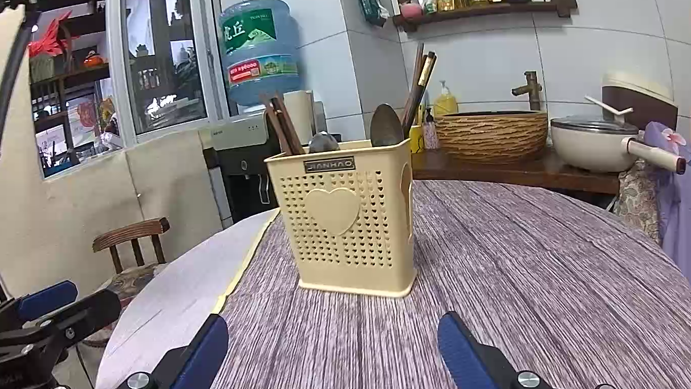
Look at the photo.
<question>Can you tell how far the cream perforated utensil basket seen at [347, 207] is from the camera? Report lengths in inches. Just the number.</question>
<answer>11.6</answer>
<question>Could a parallel gripper set to 3.1 inches close around the cream perforated utensil basket seen at [347, 207]? Answer yes or no.</question>
<answer>no</answer>
<question>whats closer to the camera the woven basin seen at [476, 136] or the pot seen at [589, 140]</question>
<answer>pot</answer>
